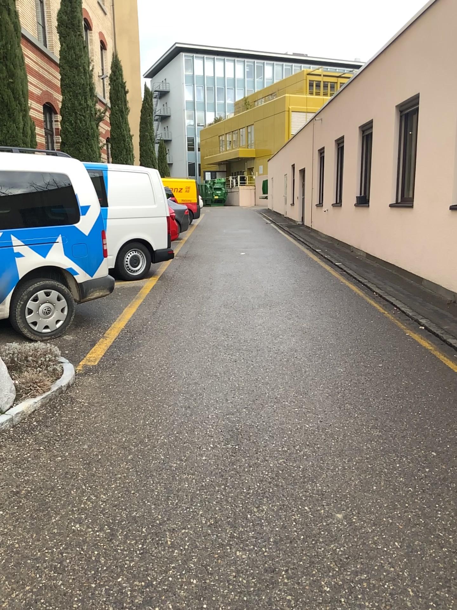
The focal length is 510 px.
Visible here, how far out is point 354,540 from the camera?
2.26 meters

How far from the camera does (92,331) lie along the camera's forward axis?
16.4 ft

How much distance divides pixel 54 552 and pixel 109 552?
0.77 ft

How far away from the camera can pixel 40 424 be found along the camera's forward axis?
3299mm

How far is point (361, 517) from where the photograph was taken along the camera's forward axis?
95.4 inches

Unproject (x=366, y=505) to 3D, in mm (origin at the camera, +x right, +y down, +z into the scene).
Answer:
(690, 1026, 2514)

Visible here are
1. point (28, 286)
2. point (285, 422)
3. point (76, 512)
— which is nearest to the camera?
point (76, 512)

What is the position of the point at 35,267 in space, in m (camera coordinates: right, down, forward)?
(-1.86, -0.30, 4.92)

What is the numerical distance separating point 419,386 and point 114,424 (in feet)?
7.68

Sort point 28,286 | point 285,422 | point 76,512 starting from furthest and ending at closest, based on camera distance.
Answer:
point 28,286, point 285,422, point 76,512

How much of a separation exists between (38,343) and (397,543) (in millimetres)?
3303

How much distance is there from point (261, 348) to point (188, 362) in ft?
2.51

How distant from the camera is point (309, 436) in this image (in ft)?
10.5

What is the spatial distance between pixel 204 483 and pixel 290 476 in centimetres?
47

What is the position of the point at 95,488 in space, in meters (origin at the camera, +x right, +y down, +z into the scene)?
(-0.68, 0.98, 2.62)

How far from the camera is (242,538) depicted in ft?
7.42

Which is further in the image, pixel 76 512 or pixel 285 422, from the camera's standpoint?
pixel 285 422

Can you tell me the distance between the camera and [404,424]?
3361 millimetres

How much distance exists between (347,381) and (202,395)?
1180mm

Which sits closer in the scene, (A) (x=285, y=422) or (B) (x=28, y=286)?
(A) (x=285, y=422)

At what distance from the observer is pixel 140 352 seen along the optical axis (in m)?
4.66

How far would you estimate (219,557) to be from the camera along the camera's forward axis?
2.15 meters
